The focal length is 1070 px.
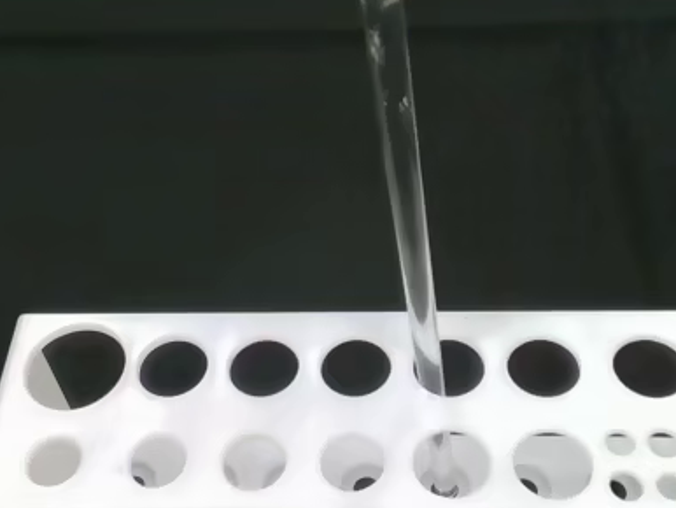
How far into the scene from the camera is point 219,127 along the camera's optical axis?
1.698 feet

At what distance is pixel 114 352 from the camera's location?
1.135ft

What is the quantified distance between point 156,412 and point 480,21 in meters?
0.32

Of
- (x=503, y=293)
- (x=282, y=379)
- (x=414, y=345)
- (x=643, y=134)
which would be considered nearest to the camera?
(x=414, y=345)

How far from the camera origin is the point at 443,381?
318 millimetres

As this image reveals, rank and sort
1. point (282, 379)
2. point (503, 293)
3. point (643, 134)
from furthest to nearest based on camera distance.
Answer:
point (643, 134) → point (503, 293) → point (282, 379)

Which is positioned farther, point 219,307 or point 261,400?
point 219,307

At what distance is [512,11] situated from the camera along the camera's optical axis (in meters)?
0.56

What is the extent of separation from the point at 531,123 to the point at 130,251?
19.7 centimetres

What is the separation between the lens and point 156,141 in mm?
514

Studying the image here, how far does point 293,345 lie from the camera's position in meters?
0.33

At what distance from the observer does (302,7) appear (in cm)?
57.0

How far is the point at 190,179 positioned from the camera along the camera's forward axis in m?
0.50

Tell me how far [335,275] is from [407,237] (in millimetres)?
204

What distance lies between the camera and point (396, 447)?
30.9 centimetres

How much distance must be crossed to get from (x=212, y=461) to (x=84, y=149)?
0.25 metres

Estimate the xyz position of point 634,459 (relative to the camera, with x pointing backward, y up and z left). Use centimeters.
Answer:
(-30.3, -5.8, -8.3)

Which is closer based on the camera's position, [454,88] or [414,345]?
[414,345]

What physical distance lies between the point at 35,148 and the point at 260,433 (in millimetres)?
257

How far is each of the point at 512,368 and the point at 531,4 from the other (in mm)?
277

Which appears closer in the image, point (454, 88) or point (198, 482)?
point (198, 482)

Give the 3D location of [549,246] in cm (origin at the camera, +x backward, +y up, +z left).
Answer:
(-46.3, 0.3, -9.1)

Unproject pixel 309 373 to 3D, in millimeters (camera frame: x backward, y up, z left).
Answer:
(-326, -37, 9)
